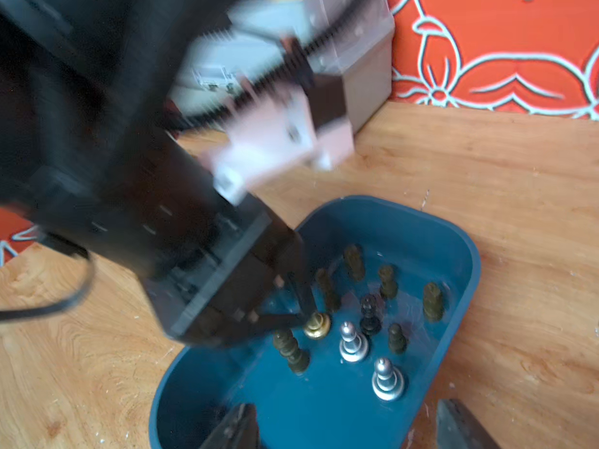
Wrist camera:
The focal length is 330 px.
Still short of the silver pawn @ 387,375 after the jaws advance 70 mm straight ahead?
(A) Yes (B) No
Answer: (A) Yes
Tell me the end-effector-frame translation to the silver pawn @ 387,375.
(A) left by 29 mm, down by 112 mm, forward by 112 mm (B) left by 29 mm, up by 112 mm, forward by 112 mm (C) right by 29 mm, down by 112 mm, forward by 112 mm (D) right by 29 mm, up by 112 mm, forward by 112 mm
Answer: (C) right by 29 mm, down by 112 mm, forward by 112 mm
